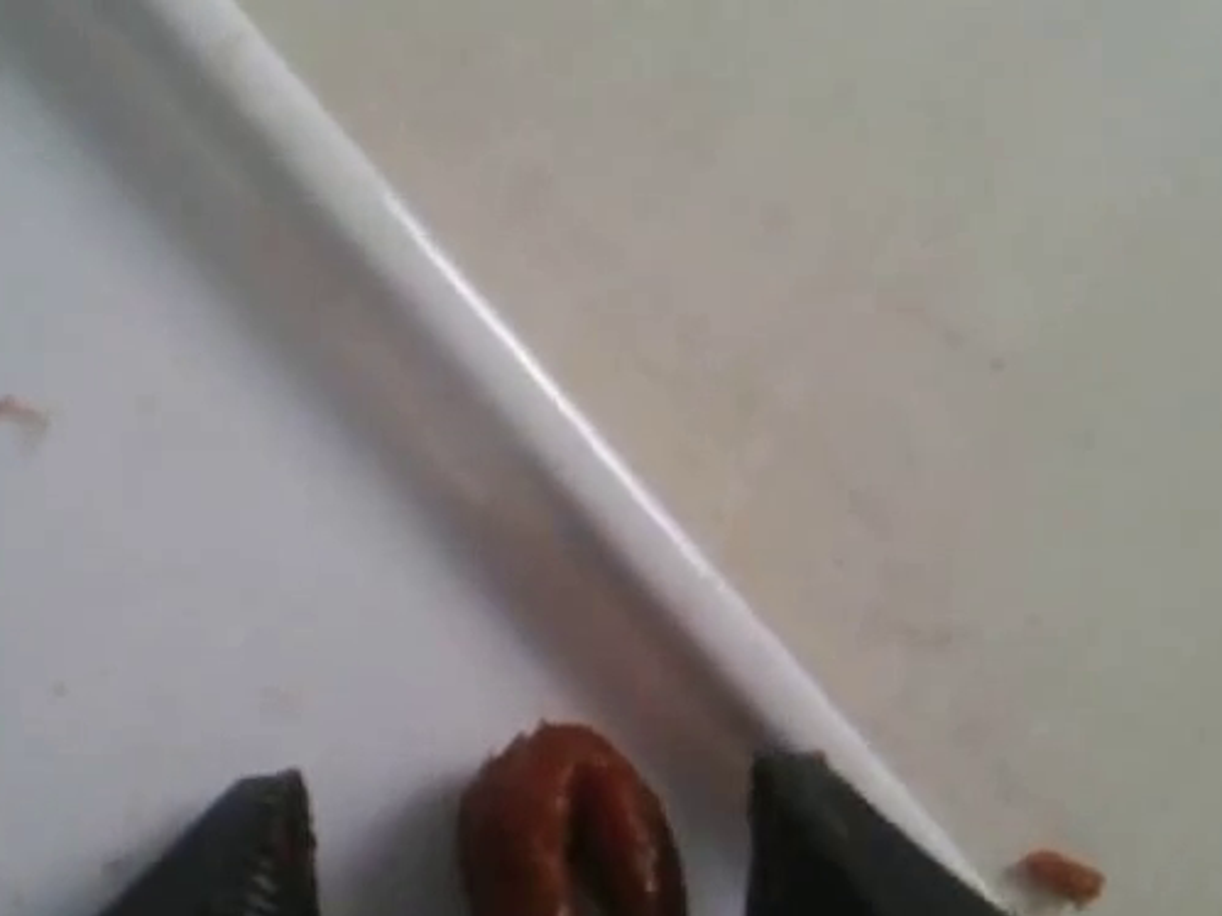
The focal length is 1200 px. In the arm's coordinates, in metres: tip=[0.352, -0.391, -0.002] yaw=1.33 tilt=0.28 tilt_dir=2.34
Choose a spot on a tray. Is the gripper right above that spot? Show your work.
Tray: pixel (28, 638)
Where the gripper would land: (527, 854)
Gap right in the image: about -0.049 m
Gap up in the image: about 0.020 m
Image right, in the arm's axes = (cos(yaw), sin(yaw)) = (cos(1.33), sin(1.33)) = (0.238, 0.971)
Image up, in the arm's axes = (-sin(yaw), cos(yaw)) = (-0.971, 0.238)
Move = gap right * image right + gap up * image up = -0.049 * (0.238, 0.971) + 0.020 * (-0.971, 0.238) = (-0.031, -0.043) m
Goal = tip + move = (0.352, -0.391) + (-0.031, -0.043) = (0.321, -0.434) m
Length of the move = sqrt((-0.031)^2 + (-0.043)^2) = 0.053 m
Lined up (within 0.02 m)? 0.053 >= 0.02, so no
